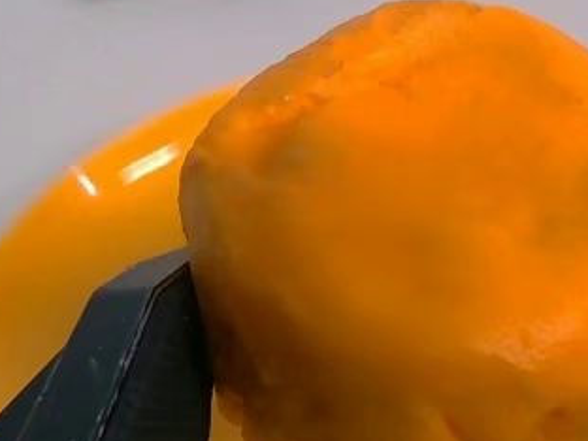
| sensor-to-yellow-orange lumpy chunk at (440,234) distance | 7.6 centimeters |
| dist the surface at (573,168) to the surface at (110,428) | 5.4 centimeters |
